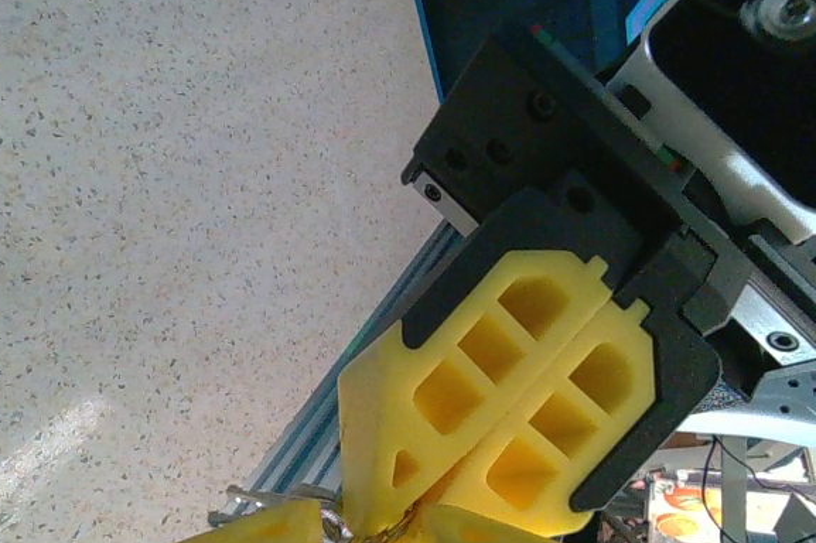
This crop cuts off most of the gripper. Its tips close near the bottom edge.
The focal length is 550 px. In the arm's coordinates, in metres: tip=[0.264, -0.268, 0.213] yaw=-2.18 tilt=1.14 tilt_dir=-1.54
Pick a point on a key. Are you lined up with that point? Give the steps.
Key: at (378, 538)
Going straight down, the gripper lands at: (367, 531)
Gap right in the picture ≈ 0.005 m
Gap up in the picture ≈ -0.002 m
Picture right, in the arm's axes = (cos(yaw), sin(yaw)) = (cos(-2.18), sin(-2.18)) = (-0.572, -0.820)
Picture up, in the arm's axes = (-sin(yaw), cos(yaw)) = (0.820, -0.572)
Move = gap right · picture right + gap up · picture up = 0.005 · (-0.572, -0.820) + (-0.002) · (0.820, -0.572) = (-0.004, -0.003) m
Goal = tip + move = (0.264, -0.268) + (-0.004, -0.003) = (0.260, -0.271) m
Length of the move = √((-0.004)² + (-0.003)²) = 0.005 m
Lined up (within 0.02 m)? 0.005 < 0.02, so yes
